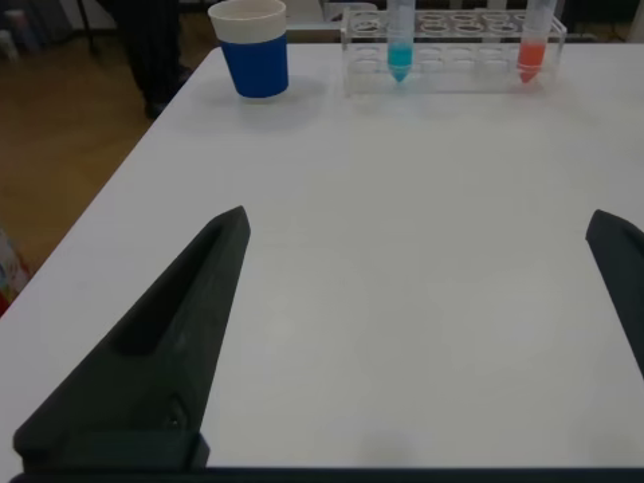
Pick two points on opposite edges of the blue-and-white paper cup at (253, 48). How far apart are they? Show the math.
Physical span ~ 6.3 cm
Edge pixels: (223, 49), (286, 47)
Apparent span = sqrt((286 - 223)**2 + (49 - 47)**2) = 63 px
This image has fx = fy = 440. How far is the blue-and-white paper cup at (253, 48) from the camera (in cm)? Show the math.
Distance = focal length * physical span / apparent span = 440 * 6.3 / 63 = 44.0 cm
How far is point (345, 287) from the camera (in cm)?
28.8
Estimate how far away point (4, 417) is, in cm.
22.4
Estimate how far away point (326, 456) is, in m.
0.211
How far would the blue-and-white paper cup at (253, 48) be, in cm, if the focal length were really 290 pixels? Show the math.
Distance = focal length * physical span / apparent span = 290 * 6.3 / 63 = 29.0 cm
